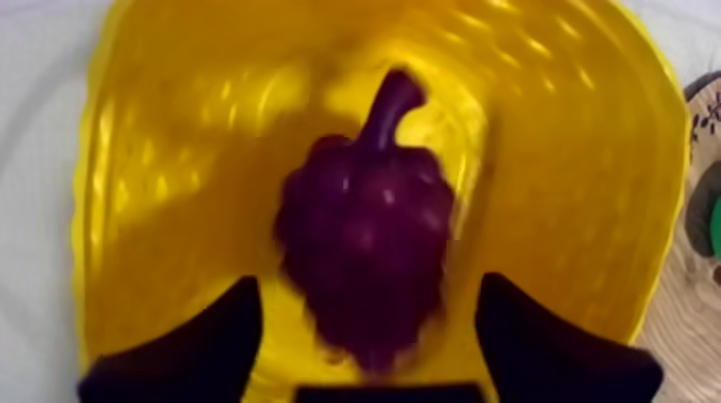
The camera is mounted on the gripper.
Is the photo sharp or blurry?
The photo is rather blurry, including the toy grapes in the middle.
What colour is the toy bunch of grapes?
Dark purple
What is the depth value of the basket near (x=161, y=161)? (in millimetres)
151
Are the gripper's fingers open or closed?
Open
